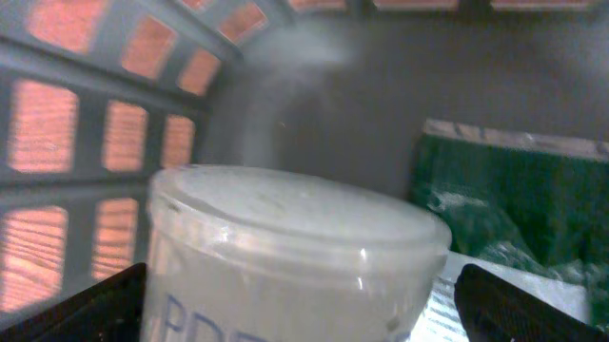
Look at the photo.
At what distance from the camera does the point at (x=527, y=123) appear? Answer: ~102 mm.
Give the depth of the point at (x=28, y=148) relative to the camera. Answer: ~75 mm.
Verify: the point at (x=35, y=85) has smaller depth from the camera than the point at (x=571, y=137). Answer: Yes.
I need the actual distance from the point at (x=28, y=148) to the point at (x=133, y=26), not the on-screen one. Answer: ~43 mm.
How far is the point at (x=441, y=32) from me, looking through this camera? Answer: ~109 mm.
